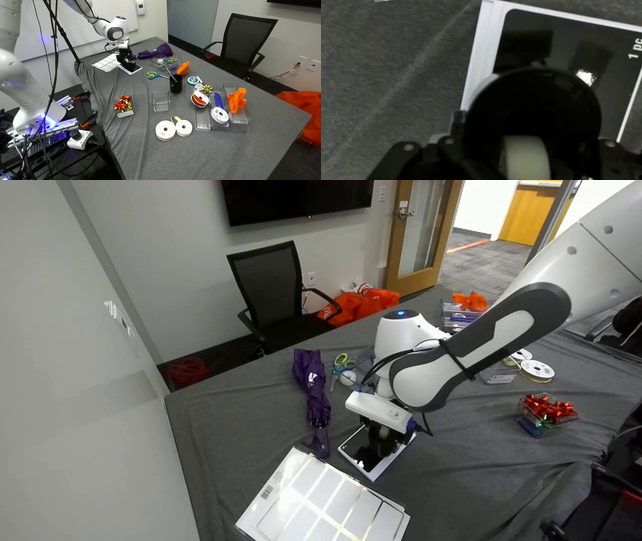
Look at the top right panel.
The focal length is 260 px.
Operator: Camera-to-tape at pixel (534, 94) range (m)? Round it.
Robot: 0.13 m
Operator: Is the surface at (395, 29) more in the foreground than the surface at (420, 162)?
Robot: no
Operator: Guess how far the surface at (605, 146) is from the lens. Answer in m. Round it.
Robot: 0.12 m
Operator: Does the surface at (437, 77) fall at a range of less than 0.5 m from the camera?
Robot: yes
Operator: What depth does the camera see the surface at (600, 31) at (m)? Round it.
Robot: 0.20 m
